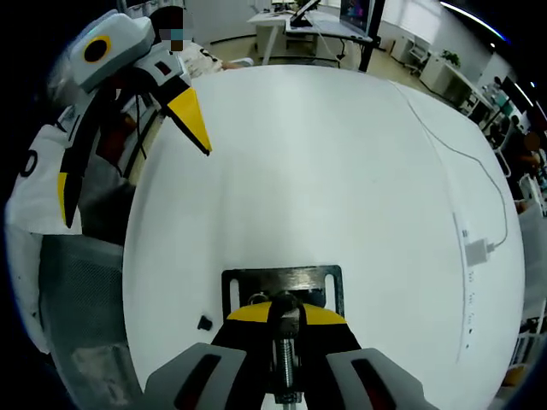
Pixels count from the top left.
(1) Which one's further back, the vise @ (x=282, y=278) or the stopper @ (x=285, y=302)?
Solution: the vise
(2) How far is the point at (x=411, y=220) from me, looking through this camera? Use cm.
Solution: ~21.9 cm
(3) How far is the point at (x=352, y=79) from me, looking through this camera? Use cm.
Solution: ~34.5 cm
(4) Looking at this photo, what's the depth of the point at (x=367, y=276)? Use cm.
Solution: ~19.6 cm
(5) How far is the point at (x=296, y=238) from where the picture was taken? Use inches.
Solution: ~8.3 in
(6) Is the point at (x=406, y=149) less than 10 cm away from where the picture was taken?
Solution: no
